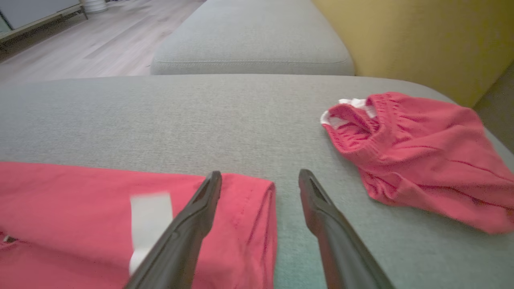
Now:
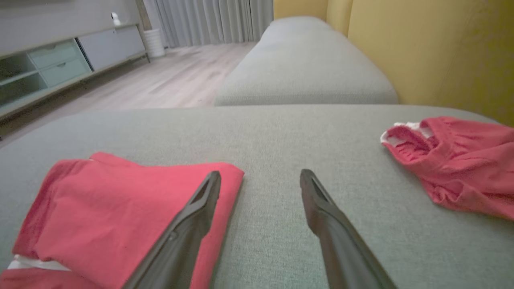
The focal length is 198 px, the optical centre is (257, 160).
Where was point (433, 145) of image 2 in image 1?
[374, 129]
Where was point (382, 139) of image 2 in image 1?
[323, 120]
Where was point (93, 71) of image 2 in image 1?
[12, 30]
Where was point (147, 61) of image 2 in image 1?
[85, 17]
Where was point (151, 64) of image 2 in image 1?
[90, 20]
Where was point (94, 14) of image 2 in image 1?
out of view
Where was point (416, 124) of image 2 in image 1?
[361, 101]
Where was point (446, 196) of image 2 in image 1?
[383, 190]
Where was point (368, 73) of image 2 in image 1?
[325, 38]
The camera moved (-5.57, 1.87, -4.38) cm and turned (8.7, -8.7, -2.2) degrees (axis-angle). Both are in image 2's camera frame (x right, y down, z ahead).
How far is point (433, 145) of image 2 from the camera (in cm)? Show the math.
Same point in image 1: (374, 129)
Lens distortion: small
Corrected for the turn = (374, 129) rotated by (-8.7, 8.7, 2.2) degrees = (418, 163)
Parallax in y = 163 - 145 = 18 px
Pixels from centre = 163 - 160 = 3 px
Depth = (focal length * move down - pixels from centre * move ahead) / parallax = (198 * 1.87 - 3 * (-4.38)) / 18 = (370.26 - (-13.14)) / 18 = 383.4 / 18 = 21.3 cm
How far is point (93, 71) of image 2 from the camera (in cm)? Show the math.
Same point in image 1: (12, 30)
Lens distortion: too large to triangulate
Depth by eye ≈ 194.7 cm
